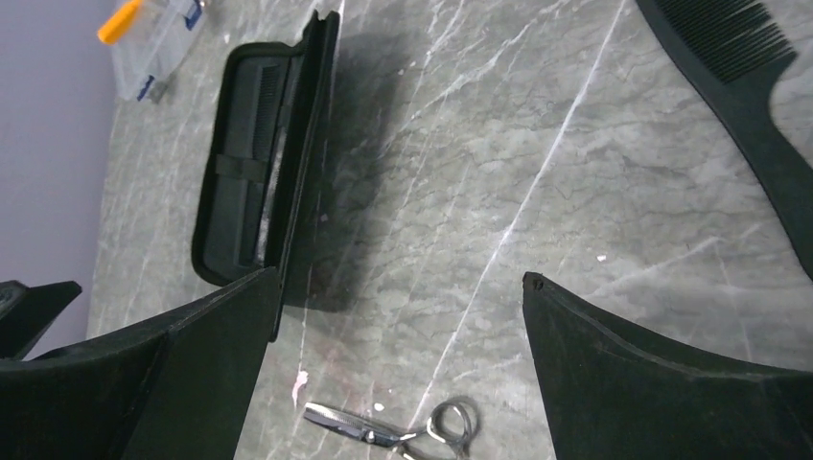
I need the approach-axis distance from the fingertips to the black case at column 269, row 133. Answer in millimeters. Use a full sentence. The remaining forward travel before the fingers are even with the black case at column 269, row 133 is 211 millimeters.
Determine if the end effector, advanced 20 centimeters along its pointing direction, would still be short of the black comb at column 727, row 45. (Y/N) N
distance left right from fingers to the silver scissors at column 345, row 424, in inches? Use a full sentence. The lateral shift required before the jaws line up with the silver scissors at column 345, row 424 is 1.7 inches left.
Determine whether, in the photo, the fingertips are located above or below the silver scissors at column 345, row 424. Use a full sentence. In the photo, the fingertips are above the silver scissors at column 345, row 424.
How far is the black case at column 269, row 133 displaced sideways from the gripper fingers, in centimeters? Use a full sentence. The side offset from the fingertips to the black case at column 269, row 133 works out to 12.0 centimeters left.
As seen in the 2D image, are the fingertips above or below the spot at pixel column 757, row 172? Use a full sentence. In the 2D image, the fingertips are below the spot at pixel column 757, row 172.
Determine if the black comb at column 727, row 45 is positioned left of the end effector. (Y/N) N
